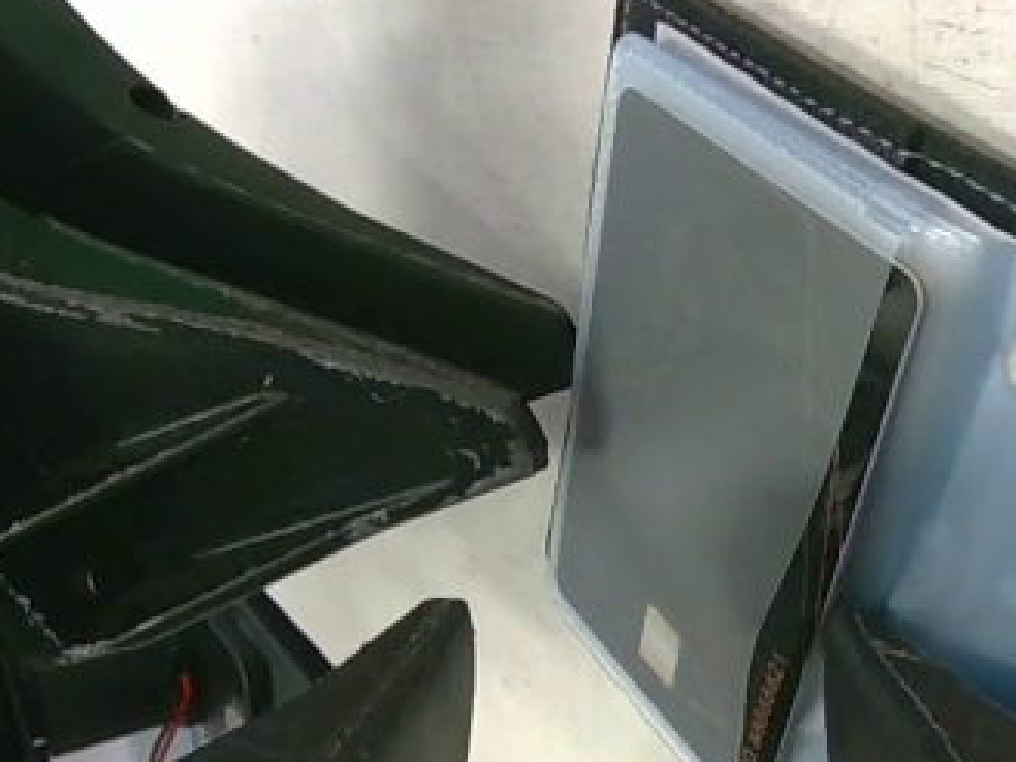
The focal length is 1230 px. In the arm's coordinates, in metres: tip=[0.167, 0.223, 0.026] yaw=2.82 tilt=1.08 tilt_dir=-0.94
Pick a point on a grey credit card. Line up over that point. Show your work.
Grey credit card: pixel (744, 326)
Going straight down, the gripper lands at: (751, 599)
Error right in the image ≈ -0.001 m
Error up in the image ≈ 0.035 m
Image right, in the arm's axes = (cos(yaw), sin(yaw)) = (cos(2.82), sin(2.82)) = (-0.949, 0.316)
Image up, in the arm's axes = (-sin(yaw), cos(yaw)) = (-0.316, -0.949)
Move = error right × image right + error up × image up = -0.001 × (-0.949, 0.316) + 0.035 × (-0.316, -0.949) = (-0.010, -0.034) m
New position = tip + move = (0.167, 0.223) + (-0.010, -0.034) = (0.157, 0.189) m
Distance to move = √((-0.010)² + (-0.034)²) = 0.035 m
Lined up to begin with (within 0.02 m)? 0.035 ≥ 0.02, so no
